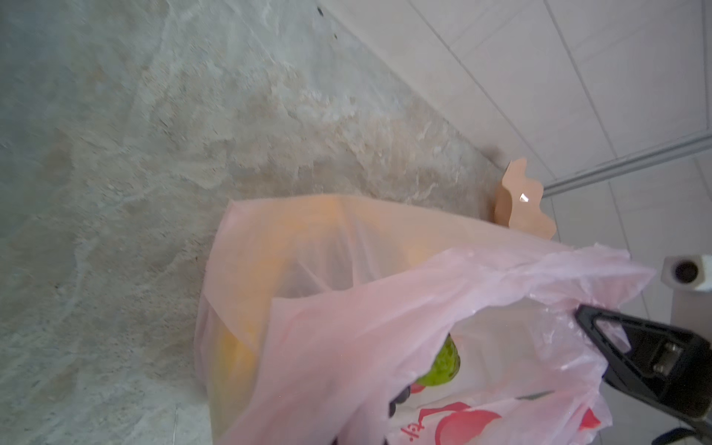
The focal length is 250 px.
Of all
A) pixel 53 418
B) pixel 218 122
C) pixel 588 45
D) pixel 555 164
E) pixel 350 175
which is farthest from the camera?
pixel 555 164

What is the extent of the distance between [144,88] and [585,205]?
0.986 metres

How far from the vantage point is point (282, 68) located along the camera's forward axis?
28.3cm

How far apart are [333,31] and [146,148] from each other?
295mm

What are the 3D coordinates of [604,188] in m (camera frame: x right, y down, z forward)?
(0.706, -0.117, 0.681)

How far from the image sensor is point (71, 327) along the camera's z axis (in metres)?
0.148

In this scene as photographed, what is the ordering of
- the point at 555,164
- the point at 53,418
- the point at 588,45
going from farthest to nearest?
the point at 555,164, the point at 588,45, the point at 53,418

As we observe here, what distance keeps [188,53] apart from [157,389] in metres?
0.254

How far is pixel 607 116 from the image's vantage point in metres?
0.517

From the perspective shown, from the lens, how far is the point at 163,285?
7.02 inches

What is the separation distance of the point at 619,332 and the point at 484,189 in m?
0.359

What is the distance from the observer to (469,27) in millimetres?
412

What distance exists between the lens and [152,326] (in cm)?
17.0

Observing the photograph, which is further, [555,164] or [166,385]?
[555,164]

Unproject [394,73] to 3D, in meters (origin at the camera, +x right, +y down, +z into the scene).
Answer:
(0.082, -0.257, 0.428)

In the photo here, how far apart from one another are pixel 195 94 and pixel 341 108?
0.558 feet

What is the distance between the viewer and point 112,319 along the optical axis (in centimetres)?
15.9

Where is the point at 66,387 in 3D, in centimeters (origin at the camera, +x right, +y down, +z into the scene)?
(-16.0, 8.2, 14.2)

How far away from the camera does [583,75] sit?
455 millimetres

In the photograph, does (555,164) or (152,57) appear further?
(555,164)

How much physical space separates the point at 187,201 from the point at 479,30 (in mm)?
503

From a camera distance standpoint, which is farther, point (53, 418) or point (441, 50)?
point (441, 50)

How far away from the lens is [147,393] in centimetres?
16.1
